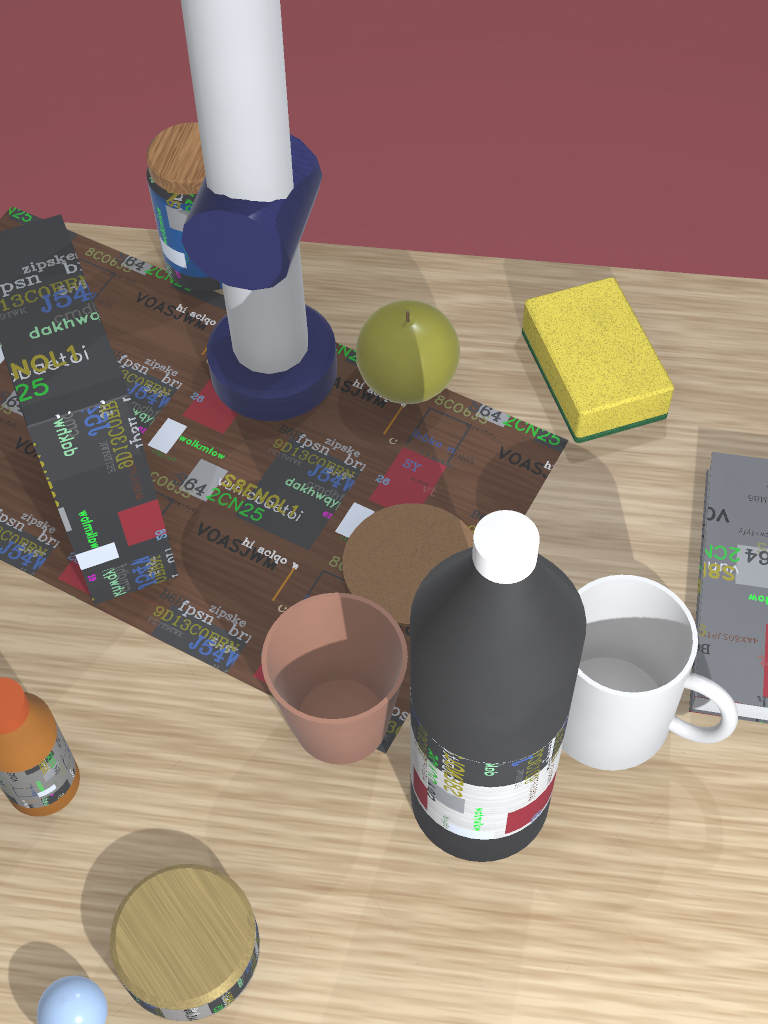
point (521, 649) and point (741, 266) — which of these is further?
point (741, 266)

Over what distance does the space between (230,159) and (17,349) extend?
0.173 meters

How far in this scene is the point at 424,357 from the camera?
3.404 feet

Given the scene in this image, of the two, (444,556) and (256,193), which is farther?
(444,556)

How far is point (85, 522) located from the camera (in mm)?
922

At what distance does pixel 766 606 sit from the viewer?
968 millimetres

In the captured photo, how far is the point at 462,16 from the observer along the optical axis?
2282 mm

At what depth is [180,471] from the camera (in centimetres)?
106.2

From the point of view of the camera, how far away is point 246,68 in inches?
32.66

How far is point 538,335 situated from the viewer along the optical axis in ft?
3.556

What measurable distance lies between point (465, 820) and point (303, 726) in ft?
0.365

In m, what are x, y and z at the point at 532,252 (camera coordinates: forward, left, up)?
(2.014, -0.205, 0.358)

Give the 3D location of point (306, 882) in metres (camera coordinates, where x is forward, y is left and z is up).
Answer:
(0.897, 0.048, -0.227)

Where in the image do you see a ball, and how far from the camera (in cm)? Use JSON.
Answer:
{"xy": [72, 1002], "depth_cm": 82.1}

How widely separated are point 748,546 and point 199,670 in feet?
1.249

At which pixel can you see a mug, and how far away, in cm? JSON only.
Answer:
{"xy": [634, 659], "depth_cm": 96.3}

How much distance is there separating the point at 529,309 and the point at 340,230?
0.996 meters

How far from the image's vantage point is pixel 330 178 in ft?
6.881

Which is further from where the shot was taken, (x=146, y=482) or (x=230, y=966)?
(x=146, y=482)
